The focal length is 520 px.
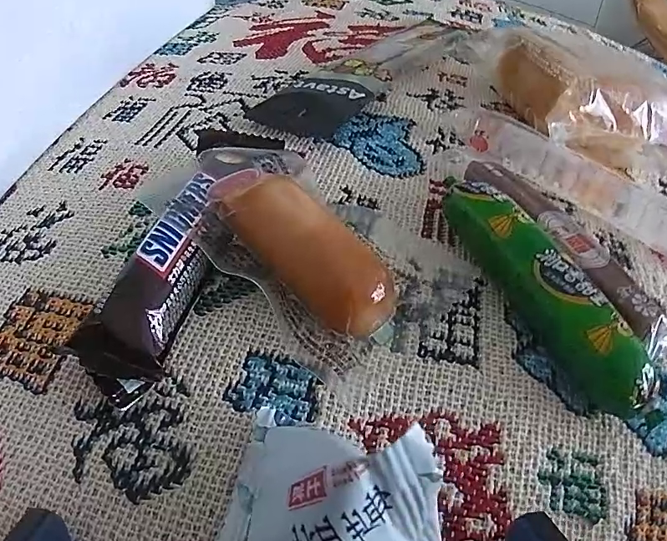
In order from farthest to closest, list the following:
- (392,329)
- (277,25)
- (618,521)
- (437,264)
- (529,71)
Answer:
(277,25)
(529,71)
(437,264)
(392,329)
(618,521)

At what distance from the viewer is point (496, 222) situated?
158 mm

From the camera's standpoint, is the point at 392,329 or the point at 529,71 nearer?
the point at 392,329

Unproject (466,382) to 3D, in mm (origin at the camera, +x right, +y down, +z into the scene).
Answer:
(37, 30, 135)

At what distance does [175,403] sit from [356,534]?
2.85 inches

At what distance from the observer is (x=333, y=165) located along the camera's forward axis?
201 mm

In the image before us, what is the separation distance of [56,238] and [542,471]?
0.17 meters

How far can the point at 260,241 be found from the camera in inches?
5.57

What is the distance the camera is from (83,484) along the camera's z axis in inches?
4.04

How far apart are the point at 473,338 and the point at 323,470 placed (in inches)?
3.52

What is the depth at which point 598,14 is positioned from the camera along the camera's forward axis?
2170mm

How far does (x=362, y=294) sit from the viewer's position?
0.14 m

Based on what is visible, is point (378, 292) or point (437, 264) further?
point (437, 264)

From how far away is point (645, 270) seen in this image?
18.3cm

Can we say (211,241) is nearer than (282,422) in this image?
No

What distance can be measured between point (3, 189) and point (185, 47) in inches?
6.30

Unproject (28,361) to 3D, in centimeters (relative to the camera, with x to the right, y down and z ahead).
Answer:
(-8.6, 2.3, 12.6)

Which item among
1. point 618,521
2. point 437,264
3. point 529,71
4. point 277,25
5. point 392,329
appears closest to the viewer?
point 618,521

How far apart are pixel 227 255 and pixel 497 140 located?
132 millimetres

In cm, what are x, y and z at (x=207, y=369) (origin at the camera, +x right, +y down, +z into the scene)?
(-3.3, 2.6, 13.0)

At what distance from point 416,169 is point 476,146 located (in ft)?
0.10

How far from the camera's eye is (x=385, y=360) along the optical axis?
0.14m

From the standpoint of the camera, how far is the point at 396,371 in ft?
0.45
